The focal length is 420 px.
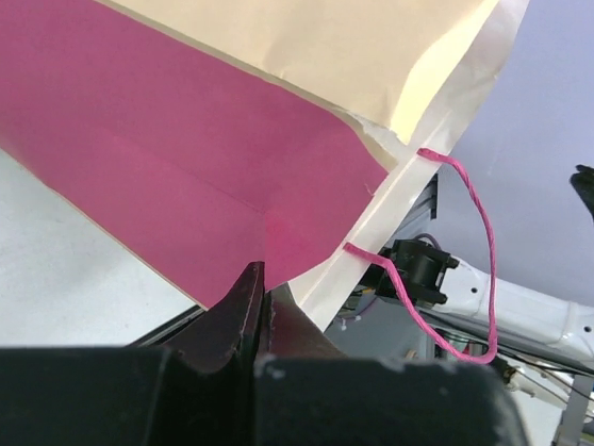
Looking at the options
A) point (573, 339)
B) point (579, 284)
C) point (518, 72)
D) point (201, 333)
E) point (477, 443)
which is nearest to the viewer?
point (477, 443)

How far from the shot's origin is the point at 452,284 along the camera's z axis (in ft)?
1.65

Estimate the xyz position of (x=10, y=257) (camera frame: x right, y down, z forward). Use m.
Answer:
(-0.202, 0.024, 0.283)

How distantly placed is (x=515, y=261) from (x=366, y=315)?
12.03 inches

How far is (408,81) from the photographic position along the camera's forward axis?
8.7 centimetres

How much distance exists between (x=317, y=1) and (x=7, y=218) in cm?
27.8

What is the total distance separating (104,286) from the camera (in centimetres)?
34.3

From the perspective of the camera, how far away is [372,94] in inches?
3.44

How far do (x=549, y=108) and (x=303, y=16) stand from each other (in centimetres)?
70.5

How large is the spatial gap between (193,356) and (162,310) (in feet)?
1.13

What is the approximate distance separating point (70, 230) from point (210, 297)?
217 millimetres

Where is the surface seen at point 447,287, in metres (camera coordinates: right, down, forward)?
(0.179, 0.077, 0.504)

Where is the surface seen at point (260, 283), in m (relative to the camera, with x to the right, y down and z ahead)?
(-0.011, 0.017, 0.120)

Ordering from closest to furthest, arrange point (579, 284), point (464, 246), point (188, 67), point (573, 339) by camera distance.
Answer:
point (188, 67)
point (573, 339)
point (579, 284)
point (464, 246)

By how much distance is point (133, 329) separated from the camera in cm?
37.1

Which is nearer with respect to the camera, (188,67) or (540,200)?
(188,67)

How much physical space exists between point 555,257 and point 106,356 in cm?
84.6

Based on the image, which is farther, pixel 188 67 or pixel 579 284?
pixel 579 284

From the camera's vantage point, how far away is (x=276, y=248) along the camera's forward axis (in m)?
0.13

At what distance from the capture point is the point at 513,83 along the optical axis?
68.5cm

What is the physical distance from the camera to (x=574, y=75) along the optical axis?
63.3 centimetres

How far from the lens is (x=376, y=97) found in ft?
0.28

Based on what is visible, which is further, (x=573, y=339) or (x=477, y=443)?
(x=573, y=339)
